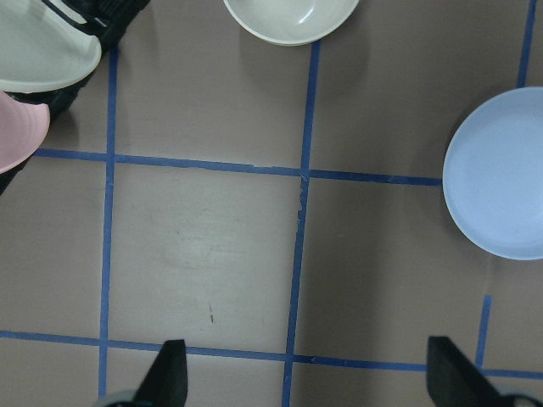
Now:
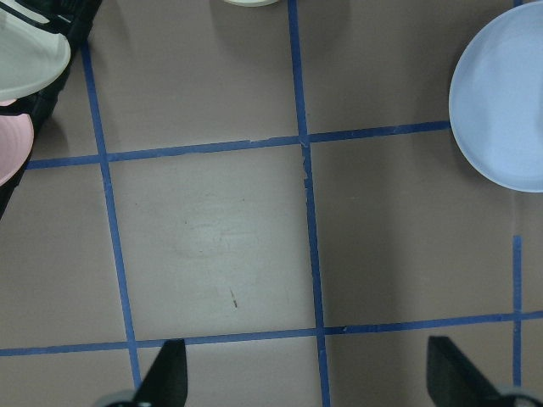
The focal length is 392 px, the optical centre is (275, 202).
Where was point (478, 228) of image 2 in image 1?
[453, 283]
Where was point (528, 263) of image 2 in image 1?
[494, 324]
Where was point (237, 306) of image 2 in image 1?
[213, 321]
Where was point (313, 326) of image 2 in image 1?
[283, 351]
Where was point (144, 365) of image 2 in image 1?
[112, 364]
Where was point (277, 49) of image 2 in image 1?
[293, 86]
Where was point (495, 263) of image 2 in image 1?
[463, 319]
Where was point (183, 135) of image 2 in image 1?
[191, 149]
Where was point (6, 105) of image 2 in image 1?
[27, 93]
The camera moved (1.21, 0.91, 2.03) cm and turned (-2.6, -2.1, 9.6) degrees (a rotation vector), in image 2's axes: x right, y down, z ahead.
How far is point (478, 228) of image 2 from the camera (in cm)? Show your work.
Match in image 1: (453, 283)
Lens distortion: small
Corrected for the turn = (453, 283) rotated by (2.6, 2.1, -9.6) degrees = (479, 234)
Disparity in y = 234 − 228 = 6 px, too small to triangulate
Estimated depth ≈ 46.8 cm
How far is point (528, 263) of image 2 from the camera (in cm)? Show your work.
Match in image 1: (494, 324)
Lens distortion: small
Corrected for the turn = (494, 324) rotated by (2.6, 2.1, -9.6) degrees = (527, 268)
Disparity in y = 268 − 263 = 5 px, too small to triangulate
Estimated depth ≈ 47.2 cm
